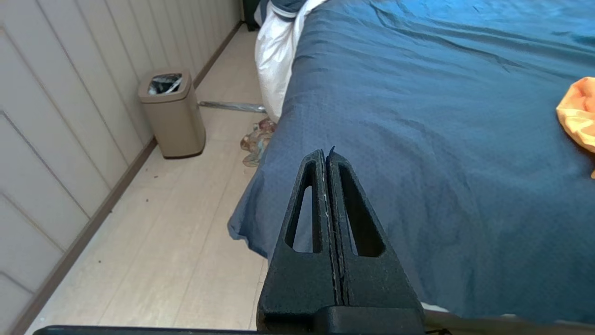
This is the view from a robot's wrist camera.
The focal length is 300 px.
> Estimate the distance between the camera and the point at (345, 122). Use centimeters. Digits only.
40.5
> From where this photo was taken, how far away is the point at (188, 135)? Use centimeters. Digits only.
110.9
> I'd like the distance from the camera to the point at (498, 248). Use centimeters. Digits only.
36.5
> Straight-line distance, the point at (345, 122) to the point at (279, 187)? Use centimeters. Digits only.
12.4
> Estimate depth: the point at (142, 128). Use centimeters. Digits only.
113.0
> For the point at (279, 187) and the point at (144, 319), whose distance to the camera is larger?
point at (144, 319)
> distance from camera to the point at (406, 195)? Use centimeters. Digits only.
36.3
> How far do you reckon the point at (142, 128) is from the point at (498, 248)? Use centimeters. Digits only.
116.0
